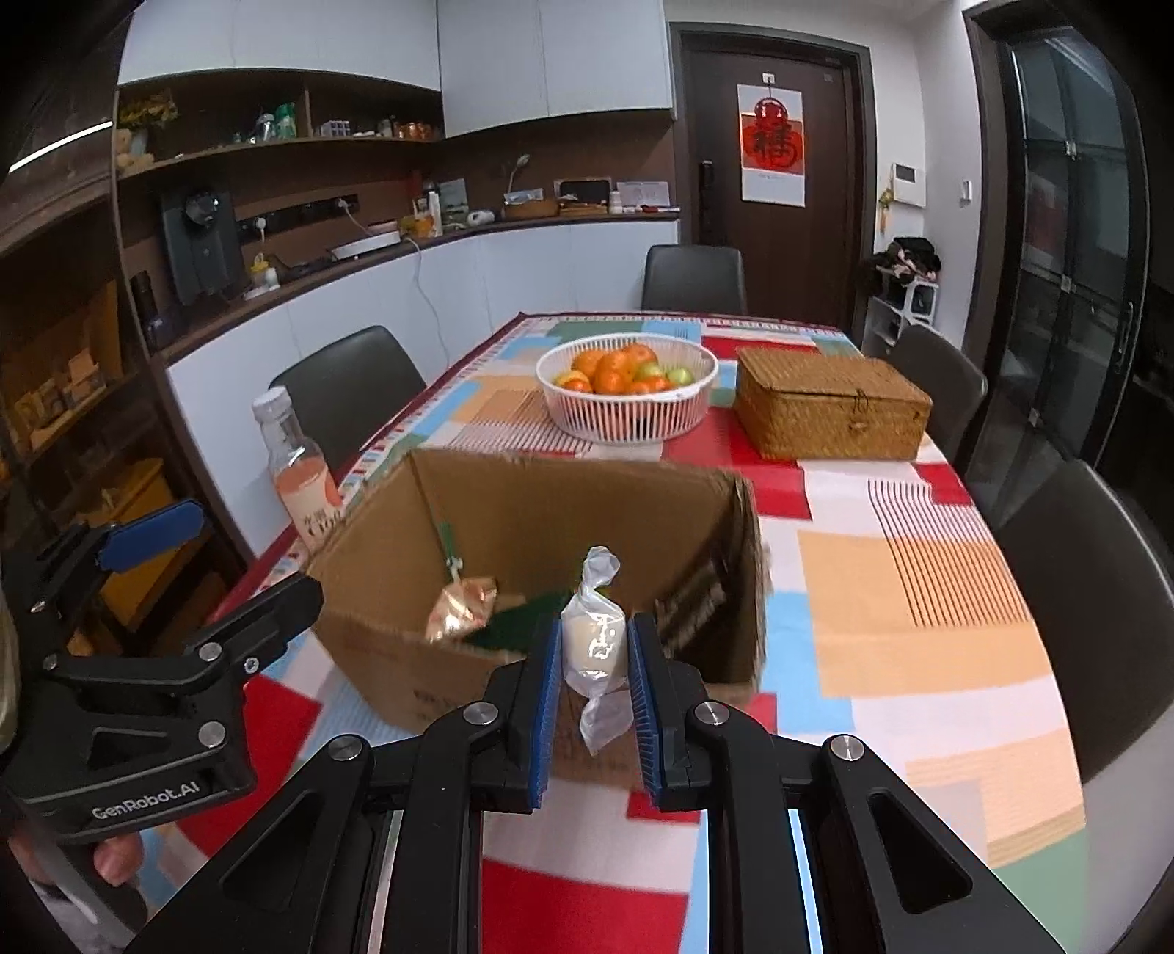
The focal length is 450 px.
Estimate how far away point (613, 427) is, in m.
0.557
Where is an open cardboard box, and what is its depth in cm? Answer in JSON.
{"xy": [557, 505], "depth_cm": 30.1}
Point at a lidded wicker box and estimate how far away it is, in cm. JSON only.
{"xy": [829, 404], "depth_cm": 47.8}
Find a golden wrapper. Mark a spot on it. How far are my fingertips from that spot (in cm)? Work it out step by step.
Where the fingertips would meet: pixel (597, 630), depth ≈ 12.9 cm
Golden wrapper: pixel (461, 609), depth ≈ 30.4 cm
Ahead = object depth − fingertip depth = 30.4 − 12.9 = 17.5 cm
Right of the fingertips ≈ -9.4 cm
Down from the fingertips ≈ 3.7 cm
Distance = √(ahead² + right² + down²) = √(17.5² + (-9.4)² + 3.7²) = 20.2 cm
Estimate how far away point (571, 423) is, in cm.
58.3
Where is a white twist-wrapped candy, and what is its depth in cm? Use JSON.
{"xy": [594, 638], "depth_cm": 11.6}
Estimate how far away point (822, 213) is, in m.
1.744
